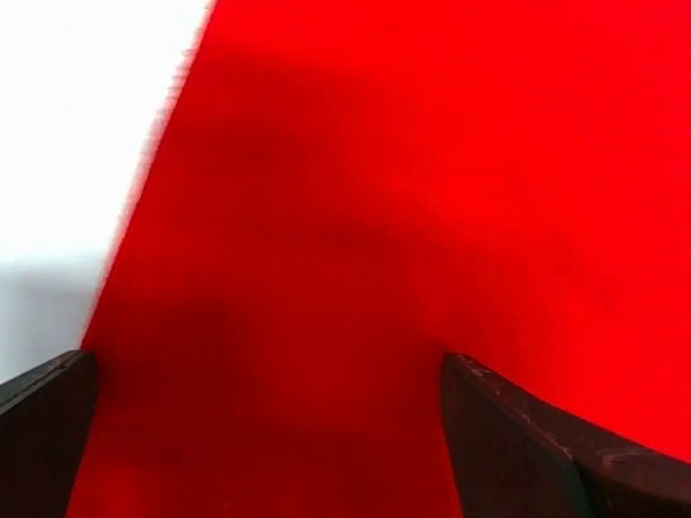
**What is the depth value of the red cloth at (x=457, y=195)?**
150 mm

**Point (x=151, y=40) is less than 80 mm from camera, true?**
no

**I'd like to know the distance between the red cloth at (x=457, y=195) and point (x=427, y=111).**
21 mm

